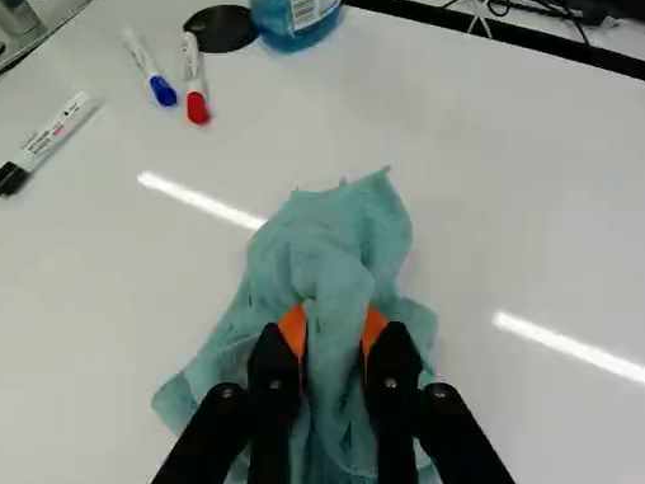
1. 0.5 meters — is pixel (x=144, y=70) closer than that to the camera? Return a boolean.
true
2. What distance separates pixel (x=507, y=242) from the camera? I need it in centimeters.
around 23.1 centimeters
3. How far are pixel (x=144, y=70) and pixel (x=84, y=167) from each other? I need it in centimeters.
around 12.0 centimeters
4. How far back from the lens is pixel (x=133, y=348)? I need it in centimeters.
around 20.1 centimeters
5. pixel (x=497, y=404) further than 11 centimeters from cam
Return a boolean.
true
